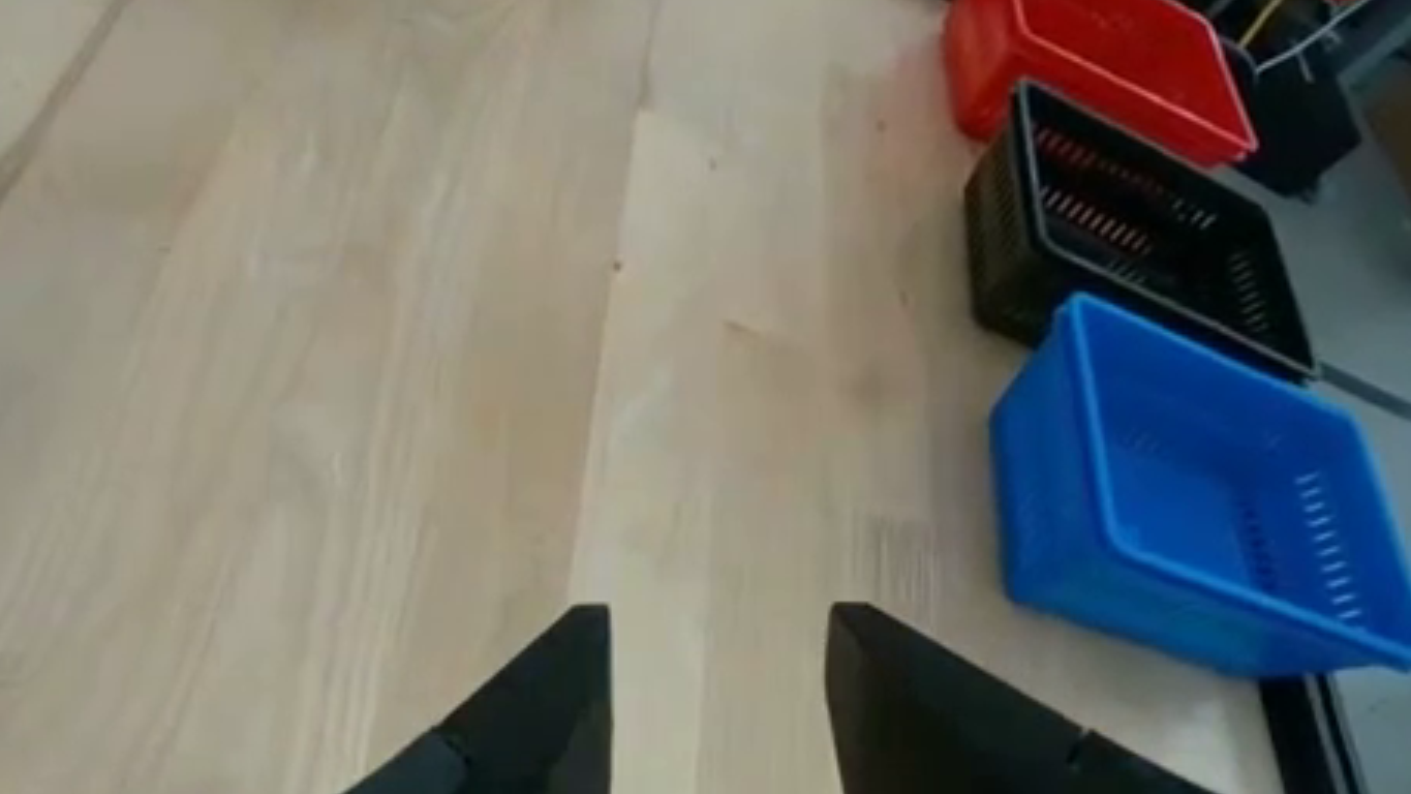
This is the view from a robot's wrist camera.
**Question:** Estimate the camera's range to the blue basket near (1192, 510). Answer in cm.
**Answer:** 42.9

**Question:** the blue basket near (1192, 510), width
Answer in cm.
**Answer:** 15.9

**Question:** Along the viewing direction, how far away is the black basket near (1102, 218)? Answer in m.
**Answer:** 0.499

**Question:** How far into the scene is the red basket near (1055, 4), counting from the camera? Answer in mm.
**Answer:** 551

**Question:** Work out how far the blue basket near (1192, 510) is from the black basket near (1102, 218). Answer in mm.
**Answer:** 159

